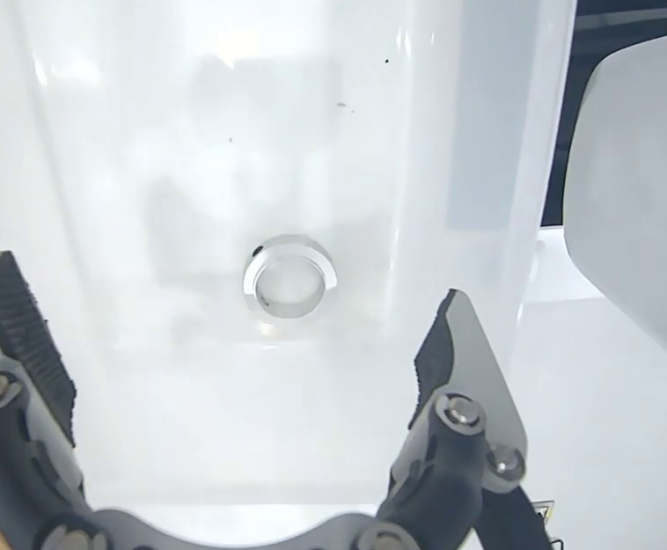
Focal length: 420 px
which of pixel (2, 452) and pixel (641, 95) does the camera see from farther away
A: pixel (641, 95)
B: pixel (2, 452)
A
How far does pixel (208, 87) lie from the point of view of this shot?
A: 21.5 inches
B: 12.6 inches
C: 7.3 inches
D: 4.3 inches
C
How far from the camera would you say pixel (177, 468) is?
A: 6.6 inches
B: 11.1 inches
C: 3.9 inches
D: 2.4 inches
B
Would you say pixel (10, 121) sits under 14 inches away from the camera?
A: No
B: Yes
B
depth from camera for pixel (659, 245)
A: 4.5 inches
B: 18.3 inches
C: 37.0 inches
D: 9.1 inches
D
